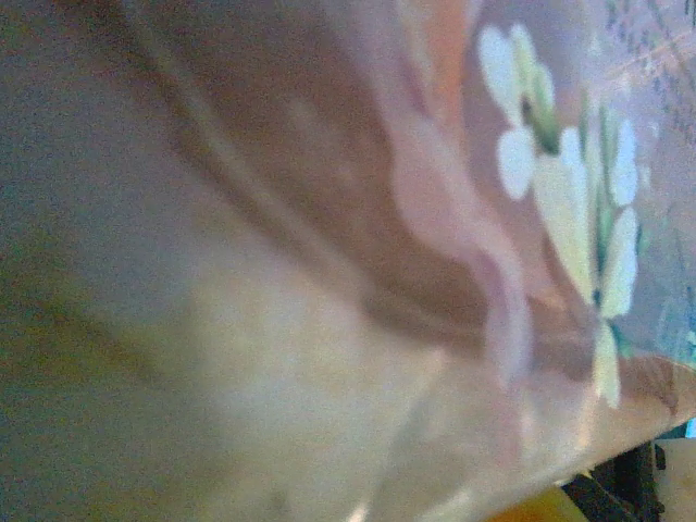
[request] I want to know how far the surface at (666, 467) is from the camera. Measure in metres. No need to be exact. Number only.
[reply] 0.13
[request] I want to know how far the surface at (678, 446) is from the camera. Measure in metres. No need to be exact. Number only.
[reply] 0.13
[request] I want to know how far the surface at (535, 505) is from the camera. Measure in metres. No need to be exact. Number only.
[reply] 0.05
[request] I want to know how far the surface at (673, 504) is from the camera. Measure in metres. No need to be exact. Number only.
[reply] 0.13
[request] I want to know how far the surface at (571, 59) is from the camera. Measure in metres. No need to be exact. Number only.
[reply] 0.20
